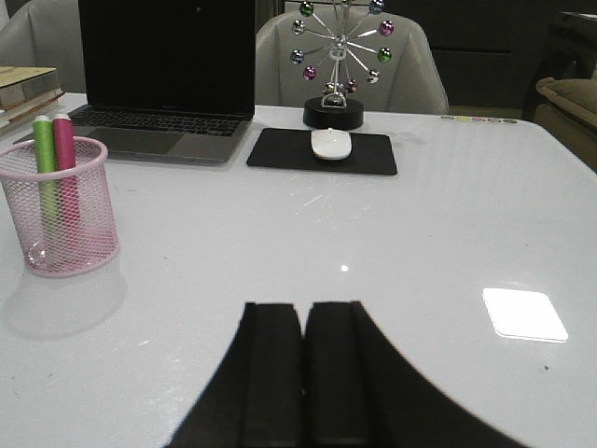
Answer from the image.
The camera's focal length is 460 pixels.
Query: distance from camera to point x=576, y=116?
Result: 137.0cm
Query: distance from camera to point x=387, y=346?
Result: 9.2cm
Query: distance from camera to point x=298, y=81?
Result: 101.8cm
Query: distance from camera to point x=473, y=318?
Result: 37.4cm
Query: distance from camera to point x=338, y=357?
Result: 9.3cm
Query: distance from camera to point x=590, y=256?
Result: 46.1cm
